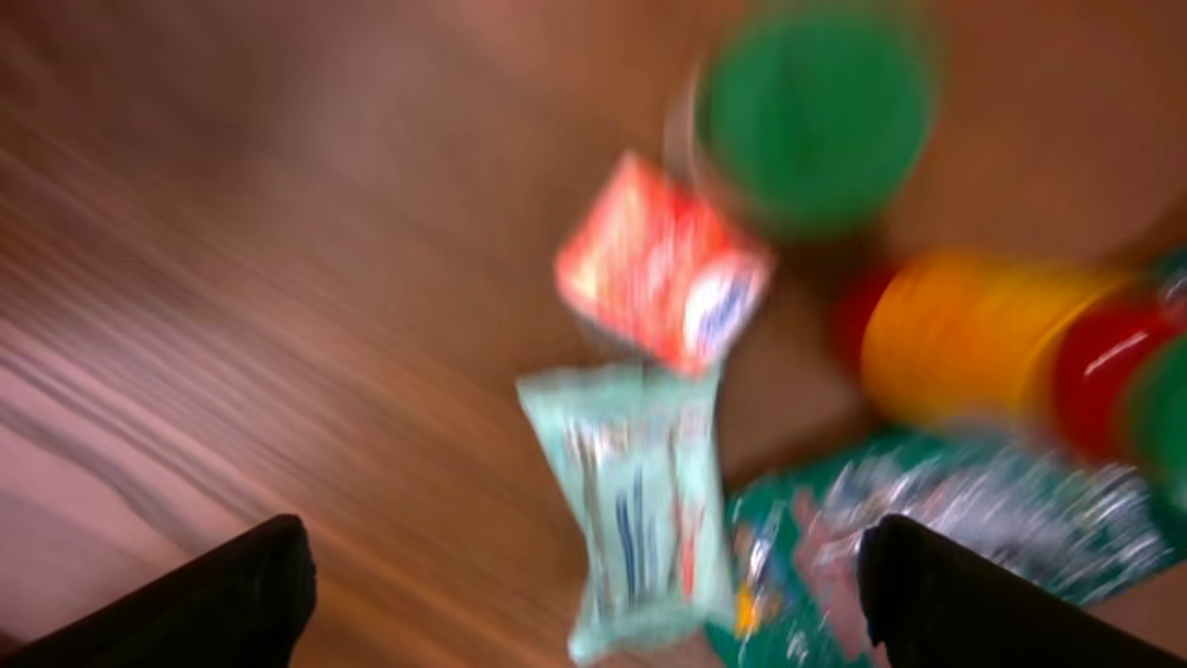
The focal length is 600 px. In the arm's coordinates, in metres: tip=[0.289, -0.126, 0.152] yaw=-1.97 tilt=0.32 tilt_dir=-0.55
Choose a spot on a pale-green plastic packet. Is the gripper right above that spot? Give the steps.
Pale-green plastic packet: at (620, 418)
Spot straight below the gripper: (573, 358)
Offset right in the picture: about 0.017 m
Offset up in the picture: about -0.018 m
Picture right, in the arm's axes = (cos(yaw), sin(yaw)) = (cos(-1.97), sin(-1.97)) = (-0.389, -0.921)
Picture up, in the arm's axes = (-sin(yaw), cos(yaw)) = (0.921, -0.389)
Move = offset right * picture right + offset up * picture up = 0.017 * (-0.389, -0.921) + (-0.018) * (0.921, -0.389) = (-0.023, -0.009) m
Goal = tip + move = (0.289, -0.126) + (-0.023, -0.009) = (0.266, -0.135) m
Length of the move = sqrt((-0.023)^2 + (-0.009)^2) = 0.025 m
Lined up (within 0.02 m)? 0.025 >= 0.02, so no
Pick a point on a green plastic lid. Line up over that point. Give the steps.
Green plastic lid: at (813, 119)
Spot straight below the gripper: (573, 358)
Offset right in the picture: about 0.065 m
Offset up in the picture: about 0.084 m
Picture right, in the arm's axes = (cos(yaw), sin(yaw)) = (cos(-1.97), sin(-1.97)) = (-0.389, -0.921)
Picture up, in the arm's axes = (-sin(yaw), cos(yaw)) = (0.921, -0.389)
Move = offset right * picture right + offset up * picture up = 0.065 * (-0.389, -0.921) + 0.084 * (0.921, -0.389) = (0.052, -0.093) m
Goal = tip + move = (0.289, -0.126) + (0.052, -0.093) = (0.341, -0.219) m
Length of the move = sqrt(0.052^2 + (-0.093)^2) = 0.107 m
Lined up to begin with (within 0.02 m)? 0.107 >= 0.02, so no
